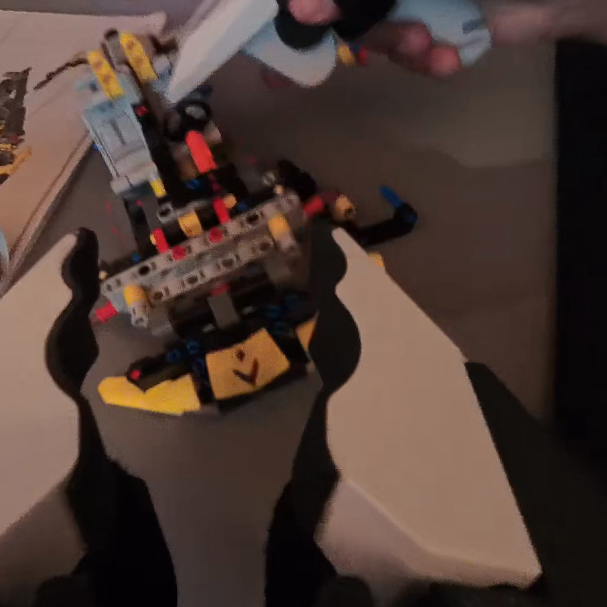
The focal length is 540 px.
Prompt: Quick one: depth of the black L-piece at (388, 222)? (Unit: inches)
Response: 10.7 inches

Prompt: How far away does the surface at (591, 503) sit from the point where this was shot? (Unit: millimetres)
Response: 78 millimetres

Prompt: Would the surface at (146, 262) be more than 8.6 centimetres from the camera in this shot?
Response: yes

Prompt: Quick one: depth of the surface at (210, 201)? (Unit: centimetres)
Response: 22.3 centimetres

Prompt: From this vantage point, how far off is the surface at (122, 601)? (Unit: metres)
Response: 0.169 metres

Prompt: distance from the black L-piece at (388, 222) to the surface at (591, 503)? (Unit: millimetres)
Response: 204 millimetres

